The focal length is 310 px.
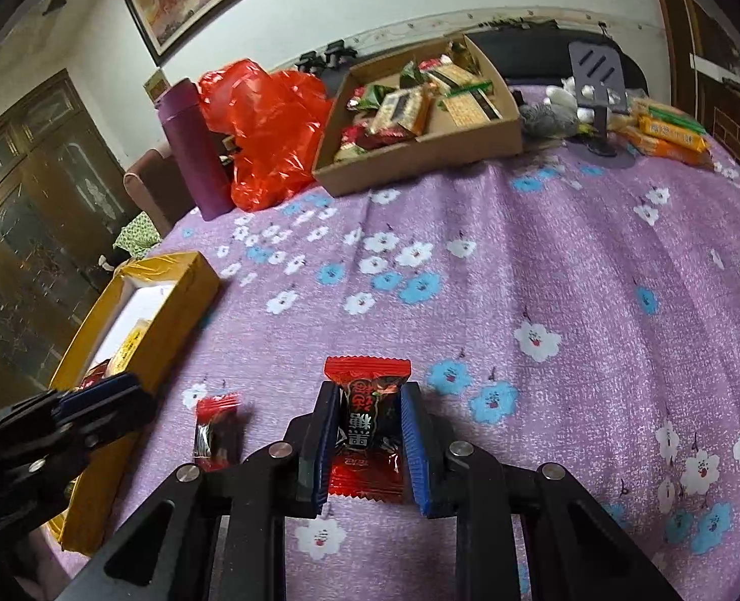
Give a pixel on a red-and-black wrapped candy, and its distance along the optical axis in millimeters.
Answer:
(366, 417), 117 millimeters

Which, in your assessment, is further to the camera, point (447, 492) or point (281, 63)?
point (281, 63)

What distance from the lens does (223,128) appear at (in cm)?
34.8

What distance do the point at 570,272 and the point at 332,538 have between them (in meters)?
0.20

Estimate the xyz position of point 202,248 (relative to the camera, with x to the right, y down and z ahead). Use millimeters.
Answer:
(-219, -70, 362)

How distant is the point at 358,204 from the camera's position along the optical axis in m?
0.28

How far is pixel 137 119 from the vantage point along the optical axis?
1.84 meters

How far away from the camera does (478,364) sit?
14.9cm

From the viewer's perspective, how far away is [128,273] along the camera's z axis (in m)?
0.35

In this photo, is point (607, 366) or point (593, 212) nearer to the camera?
point (607, 366)

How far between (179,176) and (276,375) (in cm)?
141.3

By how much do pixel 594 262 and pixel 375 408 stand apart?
0.16 m

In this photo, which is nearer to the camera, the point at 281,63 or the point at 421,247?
the point at 421,247

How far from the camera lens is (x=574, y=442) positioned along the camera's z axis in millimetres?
105

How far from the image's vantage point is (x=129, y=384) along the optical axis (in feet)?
0.41

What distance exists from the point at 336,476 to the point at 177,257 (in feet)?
0.95

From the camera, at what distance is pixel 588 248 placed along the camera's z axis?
0.538ft

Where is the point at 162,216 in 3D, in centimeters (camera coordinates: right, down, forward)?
(-93.8, -38.9, 114.7)
